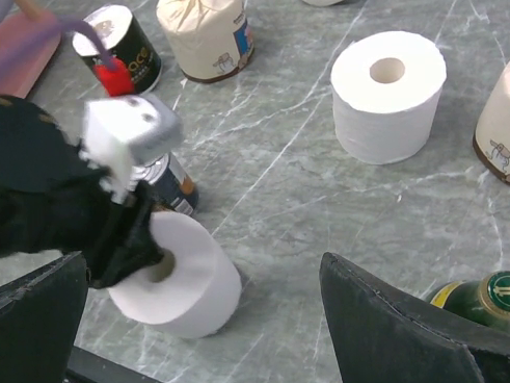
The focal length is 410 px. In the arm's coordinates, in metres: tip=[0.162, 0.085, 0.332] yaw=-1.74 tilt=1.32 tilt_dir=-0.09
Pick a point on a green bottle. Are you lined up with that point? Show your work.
Green bottle: pixel (493, 302)
Going straight down, the gripper lands at: (308, 352)
Error right in the image ≈ 0.133 m
Error up in the image ≈ 0.007 m
Image right, in the arm's axes = (cos(yaw), sin(yaw)) = (cos(-1.74), sin(-1.74)) = (-0.168, -0.986)
Image up, in the arm's axes = (-sin(yaw), cos(yaw)) = (0.986, -0.168)
Move = error right × image right + error up × image up = 0.133 × (-0.168, -0.986) + 0.007 × (0.986, -0.168) = (-0.015, -0.132) m
Goal = tip + move = (0.162, 0.085) + (-0.015, -0.132) = (0.147, -0.047) m
Distance to move = √((-0.015)² + (-0.132)²) = 0.133 m
Lined up (within 0.02 m)? 0.133 ≥ 0.02, so no
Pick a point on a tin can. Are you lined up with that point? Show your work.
Tin can: pixel (178, 193)
Going straight down, the gripper lands at: (308, 352)
Error right in the image ≈ -0.130 m
Error up in the image ≈ 0.179 m
Image right, in the arm's axes = (cos(yaw), sin(yaw)) = (cos(-1.74), sin(-1.74)) = (-0.168, -0.986)
Image up, in the arm's axes = (-sin(yaw), cos(yaw)) = (0.986, -0.168)
Move = error right × image right + error up × image up = -0.130 × (-0.168, -0.986) + 0.179 × (0.986, -0.168) = (0.198, 0.098) m
Goal = tip + move = (0.162, 0.085) + (0.198, 0.098) = (0.360, 0.183) m
Distance to move = √(0.198² + 0.098²) = 0.221 m
Lined up (within 0.02 m)? 0.221 ≥ 0.02, so no
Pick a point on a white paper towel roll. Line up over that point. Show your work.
White paper towel roll: pixel (390, 76)
Going straight down, the gripper lands at: (308, 352)
Error right in the image ≈ 0.123 m
Error up in the image ≈ 0.275 m
Image right, in the arm's axes = (cos(yaw), sin(yaw)) = (cos(-1.74), sin(-1.74)) = (-0.168, -0.986)
Image up, in the arm's axes = (-sin(yaw), cos(yaw)) = (0.986, -0.168)
Move = error right × image right + error up × image up = 0.123 × (-0.168, -0.986) + 0.275 × (0.986, -0.168) = (0.250, -0.167) m
Goal = tip + move = (0.162, 0.085) + (0.250, -0.167) = (0.412, -0.082) m
Distance to move = √(0.250² + (-0.167)²) = 0.301 m
Lined up already (within 0.02 m)? 0.301 ≥ 0.02, so no
